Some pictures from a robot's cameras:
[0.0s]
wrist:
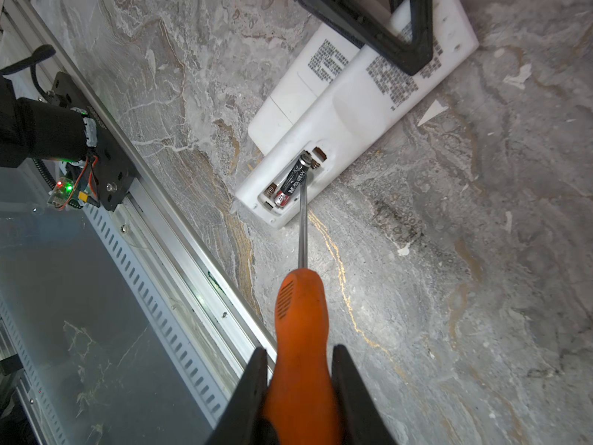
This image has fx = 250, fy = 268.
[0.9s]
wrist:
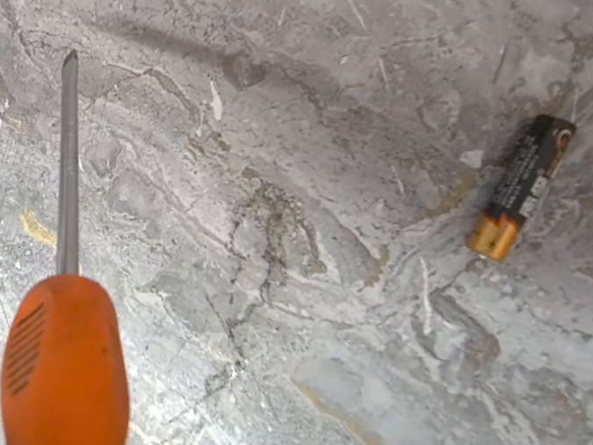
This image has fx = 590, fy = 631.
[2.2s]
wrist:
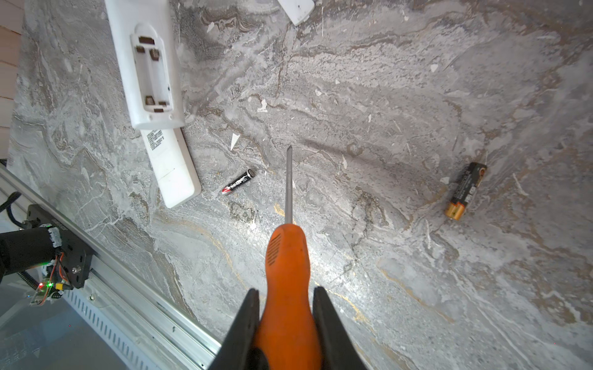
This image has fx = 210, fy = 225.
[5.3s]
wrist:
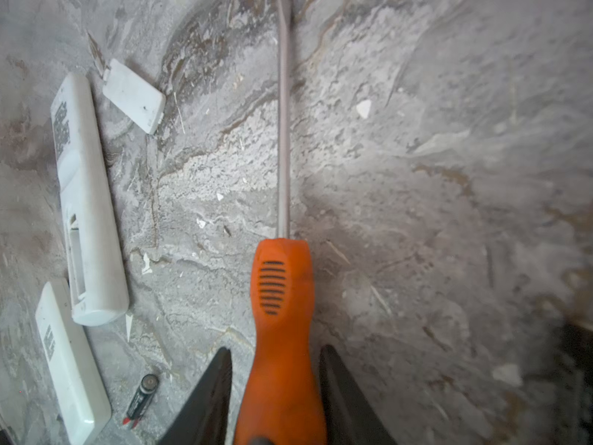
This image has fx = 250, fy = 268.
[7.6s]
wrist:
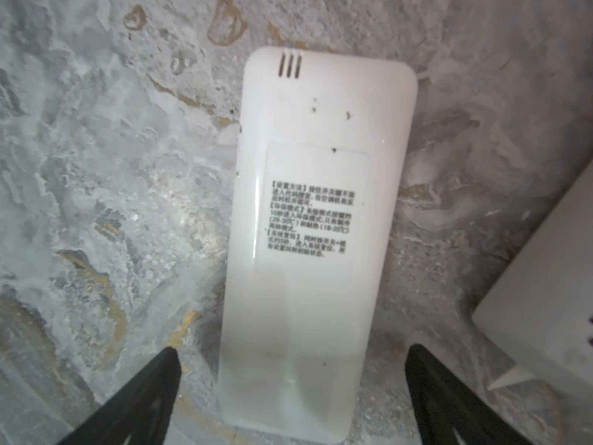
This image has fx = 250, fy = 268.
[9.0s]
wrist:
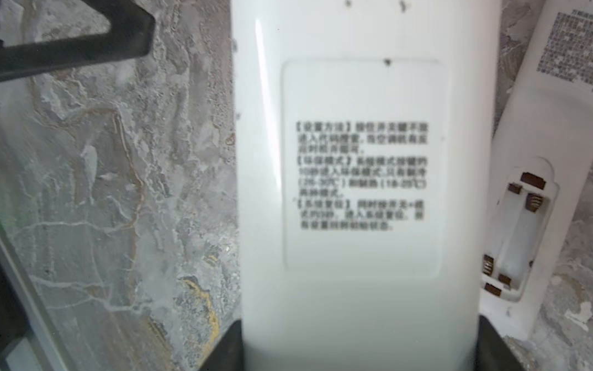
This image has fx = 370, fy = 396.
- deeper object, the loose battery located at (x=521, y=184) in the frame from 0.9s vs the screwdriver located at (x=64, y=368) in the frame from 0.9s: loose battery
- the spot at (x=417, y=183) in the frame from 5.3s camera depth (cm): 8.3
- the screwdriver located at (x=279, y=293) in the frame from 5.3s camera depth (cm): 8.1
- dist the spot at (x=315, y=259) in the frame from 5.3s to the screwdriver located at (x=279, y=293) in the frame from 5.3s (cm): 2.5
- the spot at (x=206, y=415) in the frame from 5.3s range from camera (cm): 6.1
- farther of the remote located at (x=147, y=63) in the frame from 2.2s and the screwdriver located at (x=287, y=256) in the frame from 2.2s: remote
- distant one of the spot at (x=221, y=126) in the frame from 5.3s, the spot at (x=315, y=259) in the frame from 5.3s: spot at (x=221, y=126) in the frame from 5.3s
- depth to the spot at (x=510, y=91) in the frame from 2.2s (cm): 15.2
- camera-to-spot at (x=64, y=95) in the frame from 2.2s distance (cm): 36.5
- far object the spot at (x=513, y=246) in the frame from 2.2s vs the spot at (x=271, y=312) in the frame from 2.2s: spot at (x=513, y=246) in the frame from 2.2s
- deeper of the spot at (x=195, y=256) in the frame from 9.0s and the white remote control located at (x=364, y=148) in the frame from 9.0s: spot at (x=195, y=256) in the frame from 9.0s
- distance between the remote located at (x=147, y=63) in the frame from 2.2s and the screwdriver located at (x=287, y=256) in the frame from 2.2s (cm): 21.4
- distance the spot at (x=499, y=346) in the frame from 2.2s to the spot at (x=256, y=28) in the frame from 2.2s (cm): 34.3
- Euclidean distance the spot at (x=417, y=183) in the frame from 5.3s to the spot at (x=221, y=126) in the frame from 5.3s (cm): 9.4
